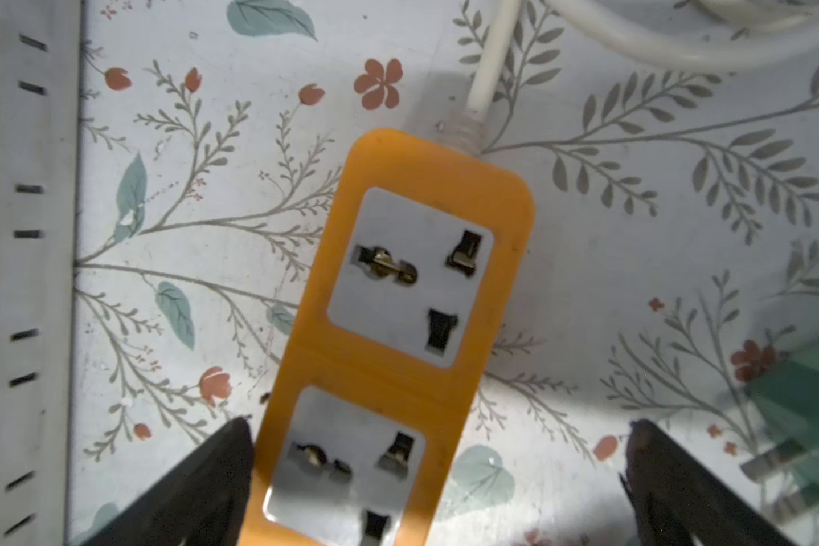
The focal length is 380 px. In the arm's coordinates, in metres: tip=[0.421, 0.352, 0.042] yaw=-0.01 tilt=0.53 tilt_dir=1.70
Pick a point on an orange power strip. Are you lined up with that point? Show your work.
Orange power strip: at (379, 378)
Where the gripper would land: (445, 443)
Error right in the picture ≈ -0.017 m
Error up in the picture ≈ 0.014 m
Picture right, in the arm's axes = (cos(yaw), sin(yaw)) = (cos(-0.01), sin(-0.01)) = (1.000, -0.010)
Picture up, in the arm's axes = (-sin(yaw), cos(yaw)) = (0.010, 1.000)
Move = error right · picture right + error up · picture up = -0.017 · (1.000, -0.010) + 0.014 · (0.010, 1.000) = (-0.017, 0.014) m
Goal = tip + move = (0.421, 0.352) + (-0.017, 0.014) = (0.404, 0.366) m
Length of the move = √((-0.017)² + 0.014²) = 0.022 m
Lined up (within 0.02 m)? 0.022 ≥ 0.02, so no
